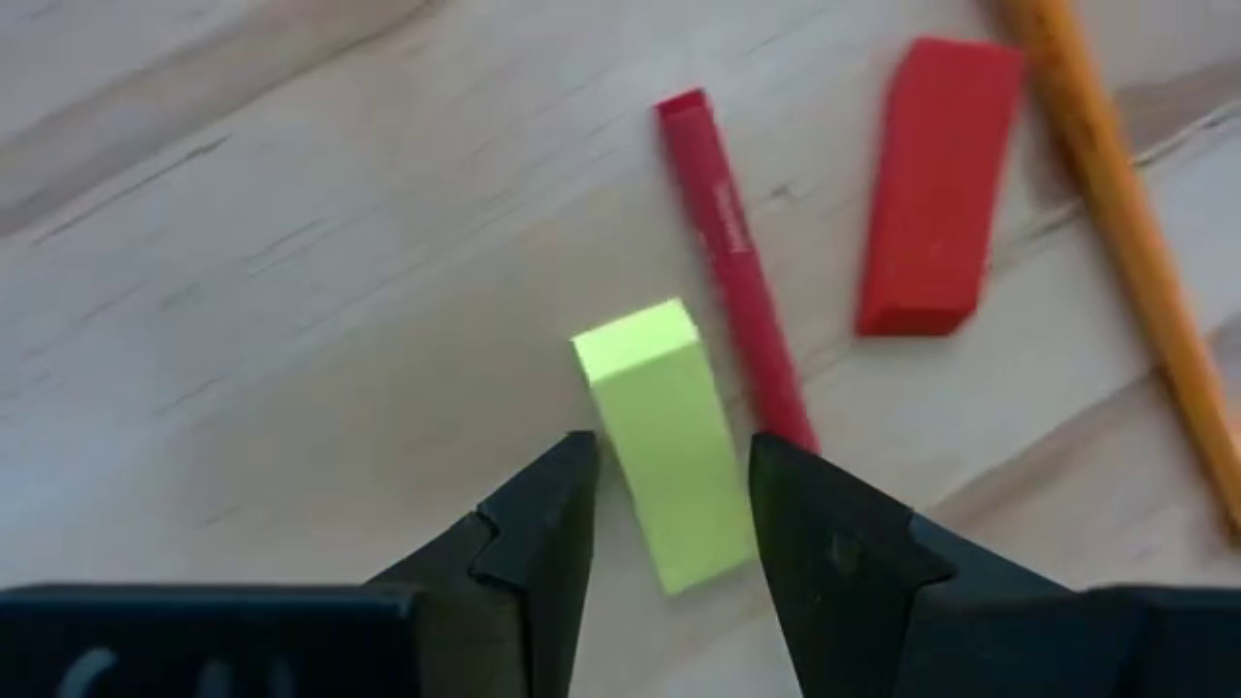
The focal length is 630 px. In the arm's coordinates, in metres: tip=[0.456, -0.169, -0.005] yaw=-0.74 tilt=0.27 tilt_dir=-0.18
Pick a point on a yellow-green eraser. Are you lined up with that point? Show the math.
Yellow-green eraser: pixel (660, 431)
Spot straight below the gripper: (682, 464)
Gap right in the image ≈ -0.004 m
Gap up in the image ≈ 0.007 m
Image right, in the arm's axes = (cos(yaw), sin(yaw)) = (cos(-0.74), sin(-0.74)) = (0.738, -0.674)
Image up, in the arm's axes = (-sin(yaw), cos(yaw)) = (0.674, 0.738)
Move = gap right × image right + gap up × image up = -0.004 × (0.738, -0.674) + 0.007 × (0.674, 0.738) = (0.002, 0.008) m
New position = tip + move = (0.456, -0.169) + (0.002, 0.008) = (0.458, -0.161) m
Distance to move = √(0.002² + 0.008²) = 0.008 m
Lined up (within 0.02 m)? 0.008 < 0.02, so yes
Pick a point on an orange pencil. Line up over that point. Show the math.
Orange pencil: pixel (1135, 233)
Spot straight below the gripper: (682, 464)
Gap right in the image ≈ 0.089 m
Gap up in the image ≈ 0.039 m
Image right, in the arm's axes = (cos(yaw), sin(yaw)) = (cos(-0.74), sin(-0.74)) = (0.738, -0.674)
Image up, in the arm's axes = (-sin(yaw), cos(yaw)) = (0.674, 0.738)
Move = gap right × image right + gap up × image up = 0.089 × (0.738, -0.674) + 0.039 × (0.674, 0.738) = (0.092, -0.031) m
New position = tip + move = (0.456, -0.169) + (0.092, -0.031) = (0.548, -0.200) m
Distance to move = √(0.092² + (-0.031)²) = 0.097 m
Lined up before moving (within 0.02 m)? 0.097 ≥ 0.02, so no
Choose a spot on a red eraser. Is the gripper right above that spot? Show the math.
Red eraser: pixel (935, 185)
Spot straight below the gripper: (682, 464)
Gap right in the image ≈ 0.045 m
Gap up in the image ≈ 0.048 m
Image right, in the arm's axes = (cos(yaw), sin(yaw)) = (cos(-0.74), sin(-0.74)) = (0.738, -0.674)
Image up, in the arm's axes = (-sin(yaw), cos(yaw)) = (0.674, 0.738)
Move = gap right × image right + gap up × image up = 0.045 × (0.738, -0.674) + 0.048 × (0.674, 0.738) = (0.066, 0.005) m
New position = tip + move = (0.456, -0.169) + (0.066, 0.005) = (0.522, -0.164) m
Distance to move = √(0.066² + 0.005²) = 0.066 m
Lined up (within 0.02 m)? 0.066 ≥ 0.02, so no
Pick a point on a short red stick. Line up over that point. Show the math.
Short red stick: pixel (735, 291)
Spot straight below the gripper: (682, 464)
Gap right in the image ≈ 0.009 m
Gap up in the image ≈ 0.030 m
Image right, in the arm's axes = (cos(yaw), sin(yaw)) = (cos(-0.74), sin(-0.74)) = (0.738, -0.674)
Image up, in the arm's axes = (-sin(yaw), cos(yaw)) = (0.674, 0.738)
Move = gap right × image right + gap up × image up = 0.009 × (0.738, -0.674) + 0.030 × (0.674, 0.738) = (0.027, 0.016) m
New position = tip + move = (0.456, -0.169) + (0.027, 0.016) = (0.483, -0.153) m
Distance to move = √(0.027² + 0.016²) = 0.031 m
Lined up before moving (within 0.02 m)? 0.031 ≥ 0.02, so no
